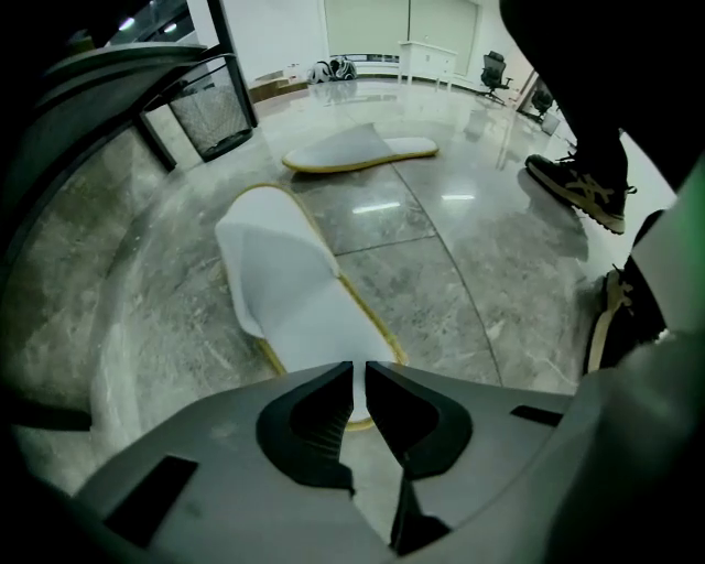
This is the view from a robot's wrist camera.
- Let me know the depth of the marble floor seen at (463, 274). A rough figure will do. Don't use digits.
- Fourteen centimetres
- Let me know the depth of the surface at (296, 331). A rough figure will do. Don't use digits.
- Thirteen centimetres
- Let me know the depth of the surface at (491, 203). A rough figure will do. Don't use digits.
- Eighteen centimetres
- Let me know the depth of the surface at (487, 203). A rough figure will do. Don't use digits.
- Eighteen centimetres
